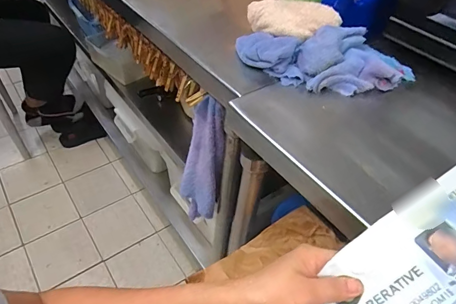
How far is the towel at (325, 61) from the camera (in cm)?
51.3
